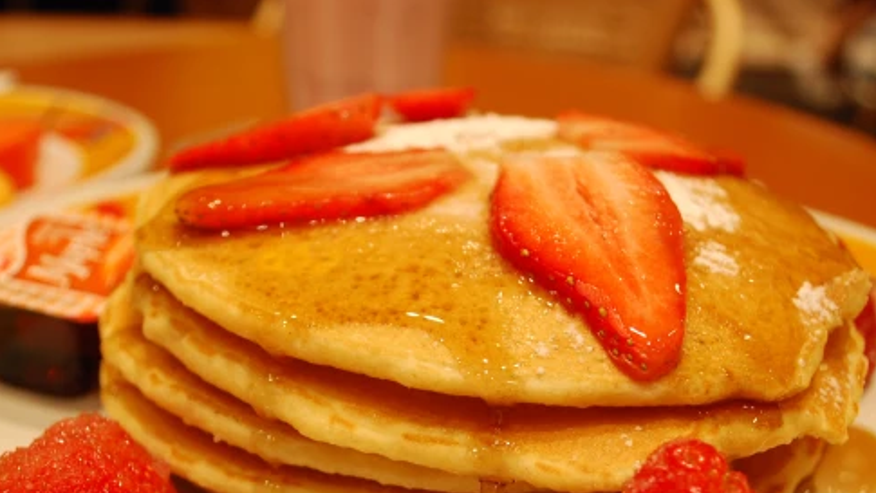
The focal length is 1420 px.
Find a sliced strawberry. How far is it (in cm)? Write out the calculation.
Location: (326, 190)
Endpoints: (177, 212), (466, 172)
Size in the image = sqrt((466 - 177)**2 + (212 - 172)**2) = 292 px
True size ~ 5.5 cm
Depth = focal length * true size / size in the image = 1420 * 5.5 / 292 = 26.7 cm
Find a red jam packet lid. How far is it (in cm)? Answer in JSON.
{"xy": [47, 264], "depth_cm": 31.2}
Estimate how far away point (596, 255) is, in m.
0.242
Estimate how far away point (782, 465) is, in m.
0.264
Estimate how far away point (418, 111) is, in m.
0.316
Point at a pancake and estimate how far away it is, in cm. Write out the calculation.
Location: (484, 427)
Endpoints: (149, 340), (842, 437)
Size in the image = sqrt((842 - 149)**2 + (437 - 340)**2) = 700 px
True size ~ 11.8 cm
Depth = focal length * true size / size in the image = 1420 * 11.8 / 700 = 23.9 cm
